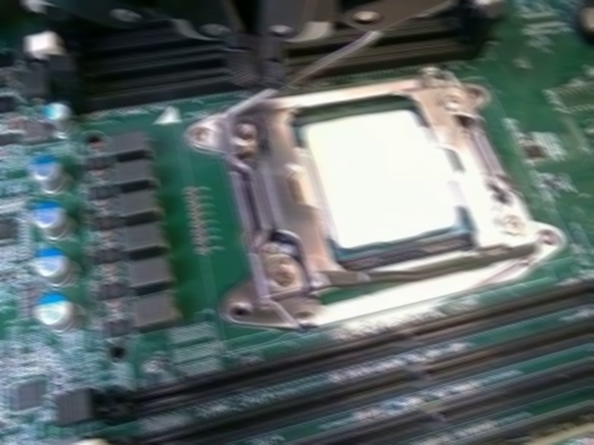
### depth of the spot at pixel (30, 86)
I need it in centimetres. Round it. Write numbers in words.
sixteen centimetres

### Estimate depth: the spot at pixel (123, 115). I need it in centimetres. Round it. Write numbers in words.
sixteen centimetres

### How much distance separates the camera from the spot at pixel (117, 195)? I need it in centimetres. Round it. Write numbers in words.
fifteen centimetres

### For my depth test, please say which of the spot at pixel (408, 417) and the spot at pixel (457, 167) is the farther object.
the spot at pixel (457, 167)

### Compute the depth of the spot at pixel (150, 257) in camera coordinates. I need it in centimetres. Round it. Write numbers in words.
fourteen centimetres

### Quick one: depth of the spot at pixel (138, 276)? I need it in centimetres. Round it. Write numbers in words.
thirteen centimetres

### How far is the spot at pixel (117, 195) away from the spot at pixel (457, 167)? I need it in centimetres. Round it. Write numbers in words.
ten centimetres

